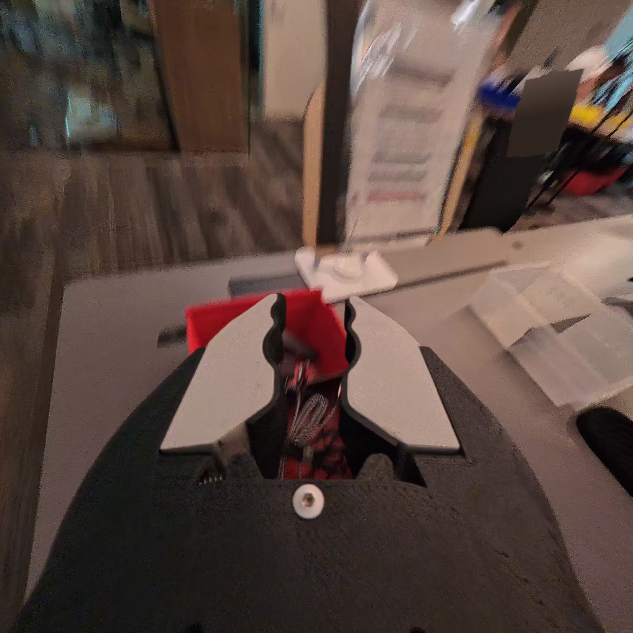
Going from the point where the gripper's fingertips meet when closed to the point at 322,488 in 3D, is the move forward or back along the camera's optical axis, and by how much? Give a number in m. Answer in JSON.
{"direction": "back", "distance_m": 0.092}

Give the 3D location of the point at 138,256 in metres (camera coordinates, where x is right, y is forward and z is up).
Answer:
(-1.028, 1.533, 0.349)

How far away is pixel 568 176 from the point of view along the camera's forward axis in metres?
3.550

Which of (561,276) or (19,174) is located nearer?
(561,276)

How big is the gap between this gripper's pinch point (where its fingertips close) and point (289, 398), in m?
0.233

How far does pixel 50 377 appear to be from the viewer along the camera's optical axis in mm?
1052

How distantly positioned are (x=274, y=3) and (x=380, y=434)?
13.915 ft

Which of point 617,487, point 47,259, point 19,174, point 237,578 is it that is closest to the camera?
point 237,578

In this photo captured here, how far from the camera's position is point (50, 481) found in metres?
0.306

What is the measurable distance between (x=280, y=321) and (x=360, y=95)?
1.291ft

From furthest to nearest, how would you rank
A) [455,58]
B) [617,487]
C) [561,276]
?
[561,276] > [617,487] > [455,58]

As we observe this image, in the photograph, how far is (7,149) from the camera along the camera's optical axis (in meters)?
1.962

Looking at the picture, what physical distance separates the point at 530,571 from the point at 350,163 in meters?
0.451

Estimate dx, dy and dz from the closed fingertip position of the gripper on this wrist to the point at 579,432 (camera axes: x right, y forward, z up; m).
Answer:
(0.479, 0.339, -0.220)

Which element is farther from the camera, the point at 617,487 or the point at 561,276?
the point at 561,276

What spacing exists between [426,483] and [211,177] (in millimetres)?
2656

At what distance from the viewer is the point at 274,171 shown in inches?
98.82

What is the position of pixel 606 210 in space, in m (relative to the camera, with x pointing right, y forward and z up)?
(3.849, 3.525, 1.411)

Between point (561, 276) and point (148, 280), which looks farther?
point (561, 276)

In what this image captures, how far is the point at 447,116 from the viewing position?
432 mm

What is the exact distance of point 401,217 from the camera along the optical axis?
0.492m

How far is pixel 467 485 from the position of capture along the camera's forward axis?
56mm

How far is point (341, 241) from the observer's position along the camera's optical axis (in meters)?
0.458

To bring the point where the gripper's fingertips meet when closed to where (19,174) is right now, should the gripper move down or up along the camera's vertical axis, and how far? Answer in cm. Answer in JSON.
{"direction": "up", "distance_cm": 95.5}

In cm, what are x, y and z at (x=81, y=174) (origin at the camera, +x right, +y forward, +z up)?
(-170.8, 193.1, 103.2)

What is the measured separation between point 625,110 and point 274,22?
12.298 ft

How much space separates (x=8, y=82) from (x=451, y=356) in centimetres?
471.5
